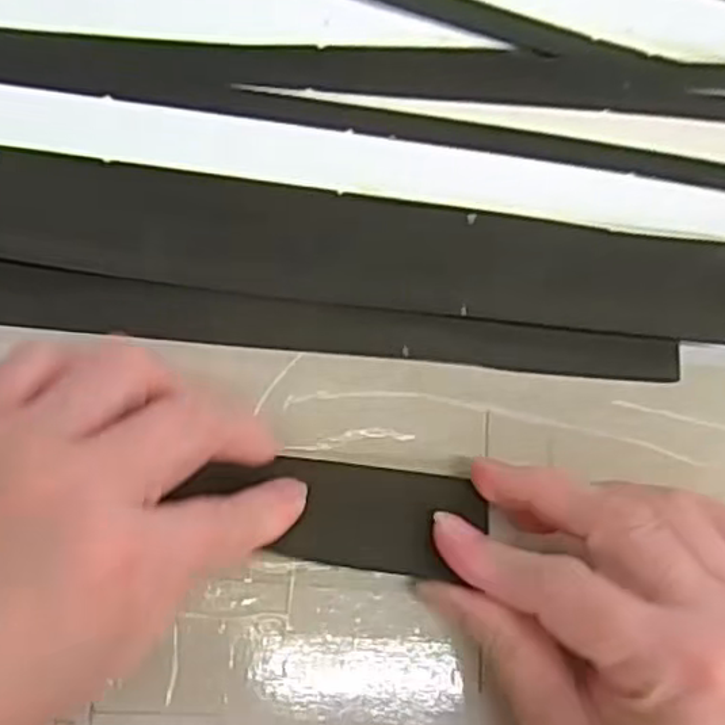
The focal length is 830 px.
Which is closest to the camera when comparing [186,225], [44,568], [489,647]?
[44,568]

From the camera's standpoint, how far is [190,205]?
28.9 cm

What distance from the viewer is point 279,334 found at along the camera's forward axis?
0.288m

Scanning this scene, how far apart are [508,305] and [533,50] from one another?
8.3 cm

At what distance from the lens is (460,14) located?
29.7 centimetres

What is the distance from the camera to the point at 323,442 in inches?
11.13

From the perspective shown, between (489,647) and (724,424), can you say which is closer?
(489,647)

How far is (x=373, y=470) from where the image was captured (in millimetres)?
288

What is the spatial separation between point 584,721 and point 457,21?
22.4cm

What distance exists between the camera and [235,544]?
0.729 ft

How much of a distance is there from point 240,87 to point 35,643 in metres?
0.190

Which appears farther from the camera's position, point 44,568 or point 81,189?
point 81,189

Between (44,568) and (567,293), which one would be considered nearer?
(44,568)

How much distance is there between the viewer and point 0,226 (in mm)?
265

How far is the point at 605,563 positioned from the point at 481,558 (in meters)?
0.035

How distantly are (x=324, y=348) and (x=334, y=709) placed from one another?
0.121 m

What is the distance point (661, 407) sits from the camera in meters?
0.318

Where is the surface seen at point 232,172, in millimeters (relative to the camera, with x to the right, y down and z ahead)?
(-46, -63, 294)

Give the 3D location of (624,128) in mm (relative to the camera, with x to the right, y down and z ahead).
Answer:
(85, -76, 308)

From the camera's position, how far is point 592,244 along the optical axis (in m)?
0.324

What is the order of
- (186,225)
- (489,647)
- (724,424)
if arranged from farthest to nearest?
(724,424), (186,225), (489,647)

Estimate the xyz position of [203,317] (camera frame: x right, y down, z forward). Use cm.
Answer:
(-5.4, -1.4, 28.1)

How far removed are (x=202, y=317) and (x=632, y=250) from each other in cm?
15.8
